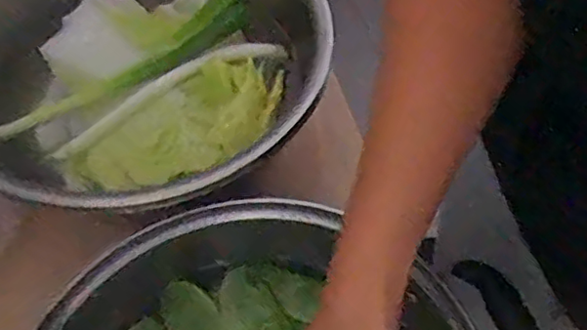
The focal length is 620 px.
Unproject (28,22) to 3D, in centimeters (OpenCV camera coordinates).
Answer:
(-21.4, -11.5, 53.4)

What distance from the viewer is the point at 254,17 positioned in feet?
1.705

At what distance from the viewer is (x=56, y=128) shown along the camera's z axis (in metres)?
0.498

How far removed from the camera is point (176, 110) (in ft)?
1.652

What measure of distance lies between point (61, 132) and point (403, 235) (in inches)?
12.34

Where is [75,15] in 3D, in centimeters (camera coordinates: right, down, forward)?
(-17.8, -12.3, 53.7)

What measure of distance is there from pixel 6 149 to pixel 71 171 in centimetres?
5.1

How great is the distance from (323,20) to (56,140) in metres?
0.225

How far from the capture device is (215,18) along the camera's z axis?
52.1 centimetres

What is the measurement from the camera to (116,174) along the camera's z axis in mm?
479

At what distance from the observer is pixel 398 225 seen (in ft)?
0.967

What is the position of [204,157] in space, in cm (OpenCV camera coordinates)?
(-6.7, -0.5, 48.5)

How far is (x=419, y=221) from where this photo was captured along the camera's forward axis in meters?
0.297

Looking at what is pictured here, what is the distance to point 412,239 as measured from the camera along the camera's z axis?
0.295 m

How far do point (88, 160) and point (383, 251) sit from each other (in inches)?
10.72

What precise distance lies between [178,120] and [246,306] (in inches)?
6.30

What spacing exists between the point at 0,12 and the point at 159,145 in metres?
0.163

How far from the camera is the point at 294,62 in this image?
0.532m
